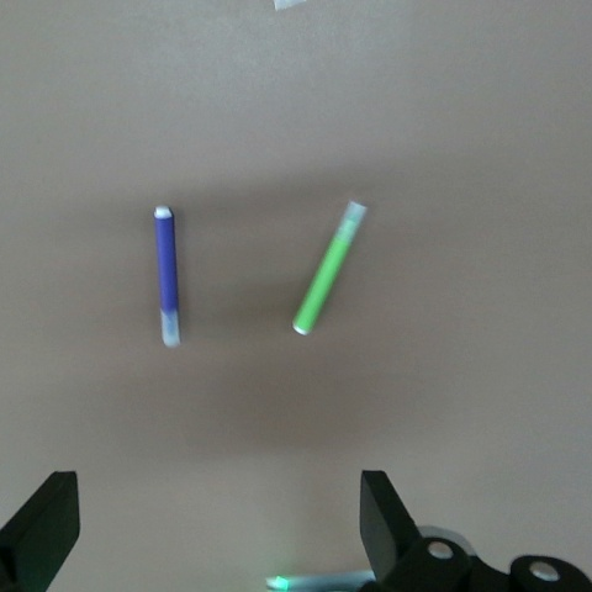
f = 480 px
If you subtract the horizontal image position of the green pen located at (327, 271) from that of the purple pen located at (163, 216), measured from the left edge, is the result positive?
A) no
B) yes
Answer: A
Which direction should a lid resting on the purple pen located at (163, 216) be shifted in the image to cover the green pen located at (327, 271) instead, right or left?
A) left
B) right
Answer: B
